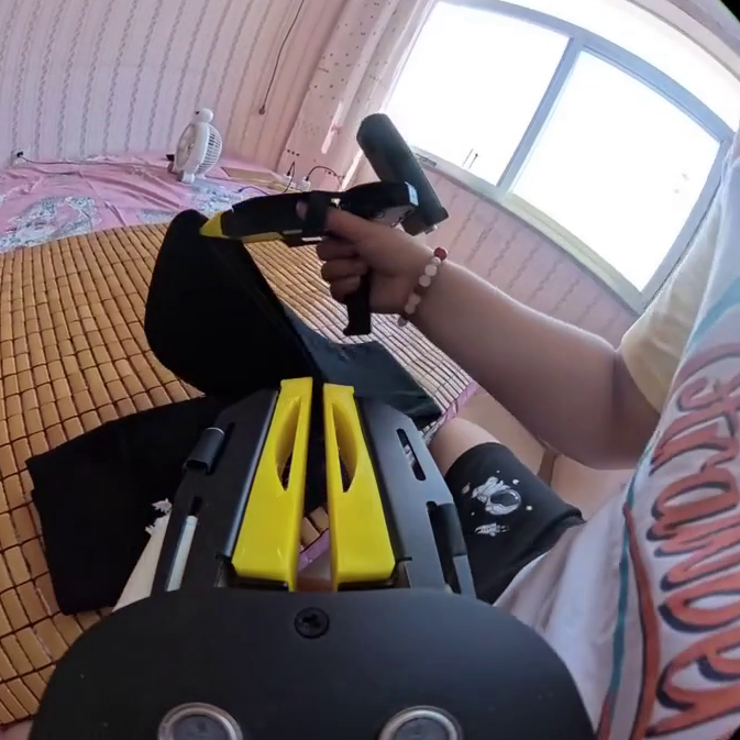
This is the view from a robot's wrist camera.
The extra depth of the spot at (75,320) over the spot at (85,398) is 2.7 inches.
The straight-line distance between the spot at (75,320) and the spot at (468,220) is 75.1 inches.
The camera sees the spot at (420,123) at a depth of 65.9 inches.
Between the spot at (51,354) and the spot at (468,220), the one more in the foreground is the spot at (51,354).
The real-world distance between the spot at (420,123) and the spot at (506,256) is approximately 41.2 inches.
The z-distance from the camera to the spot at (506,256) is 66.0 inches.
The segment joining the spot at (51,354) and the spot at (85,398) has a length of 4.8 inches.
